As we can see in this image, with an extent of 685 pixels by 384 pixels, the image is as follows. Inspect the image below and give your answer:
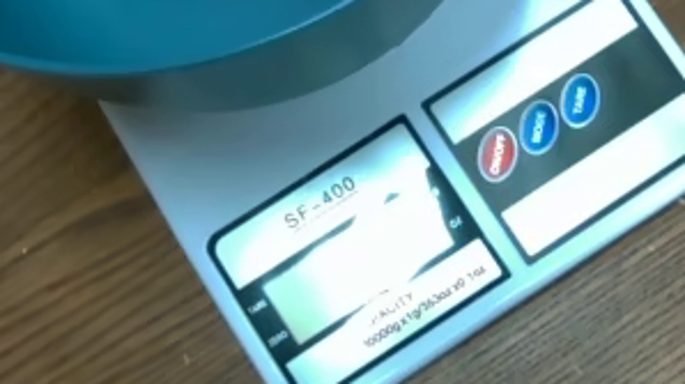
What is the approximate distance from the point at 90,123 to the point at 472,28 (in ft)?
0.42

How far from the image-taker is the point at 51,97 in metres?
0.27

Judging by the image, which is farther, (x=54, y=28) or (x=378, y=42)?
(x=54, y=28)

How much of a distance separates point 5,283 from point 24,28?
8.8cm

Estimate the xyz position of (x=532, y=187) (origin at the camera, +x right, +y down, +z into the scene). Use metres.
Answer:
(0.054, -0.001, 0.208)

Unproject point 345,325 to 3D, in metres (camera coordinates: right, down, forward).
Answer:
(0.002, 0.037, 0.208)

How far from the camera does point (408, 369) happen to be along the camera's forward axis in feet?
0.67

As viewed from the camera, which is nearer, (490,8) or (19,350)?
(490,8)

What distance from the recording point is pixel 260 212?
21.7 cm

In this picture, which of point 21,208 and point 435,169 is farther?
point 21,208

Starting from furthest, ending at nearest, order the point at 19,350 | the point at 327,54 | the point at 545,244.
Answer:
the point at 19,350
the point at 545,244
the point at 327,54

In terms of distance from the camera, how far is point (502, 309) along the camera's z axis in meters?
0.20

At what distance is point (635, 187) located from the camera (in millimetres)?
204

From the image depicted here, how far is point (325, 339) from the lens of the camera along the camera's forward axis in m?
0.21

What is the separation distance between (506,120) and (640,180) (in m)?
0.04

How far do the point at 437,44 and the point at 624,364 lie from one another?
10.8 cm

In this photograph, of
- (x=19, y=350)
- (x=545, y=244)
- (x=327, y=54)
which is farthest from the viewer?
(x=19, y=350)

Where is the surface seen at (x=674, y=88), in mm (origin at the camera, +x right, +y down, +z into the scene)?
(96, -30, 207)

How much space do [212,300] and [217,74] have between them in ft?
0.34

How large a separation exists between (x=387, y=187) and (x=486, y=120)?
34mm

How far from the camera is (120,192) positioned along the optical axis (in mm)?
251

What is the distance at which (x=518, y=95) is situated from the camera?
0.21m

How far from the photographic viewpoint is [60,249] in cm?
24.9
